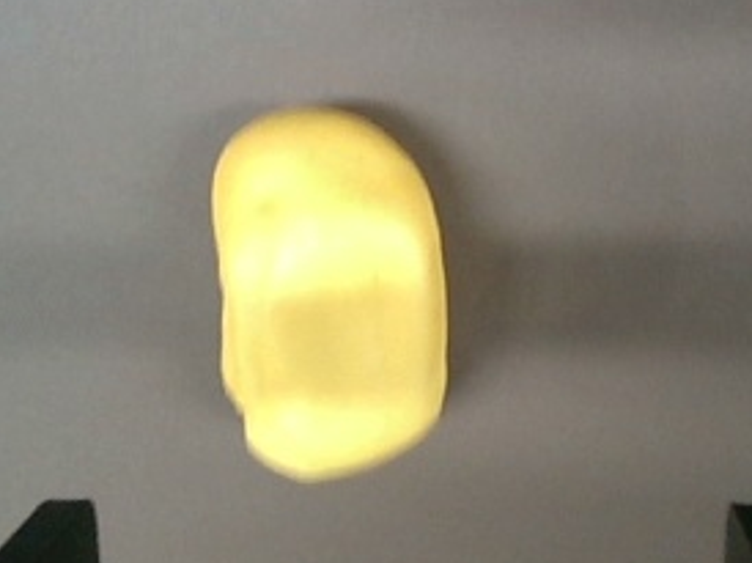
The real width of the potato at (327, 289) is roughly 0.054m.
Lengthwise, the potato at (327, 289) comes in at around 0.089m.
The distance between the lens and the potato at (327, 289) is 0.242m.
